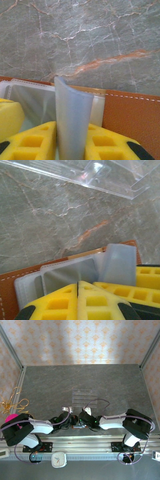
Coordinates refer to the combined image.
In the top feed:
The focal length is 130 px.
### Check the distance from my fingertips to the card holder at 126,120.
4.0 centimeters

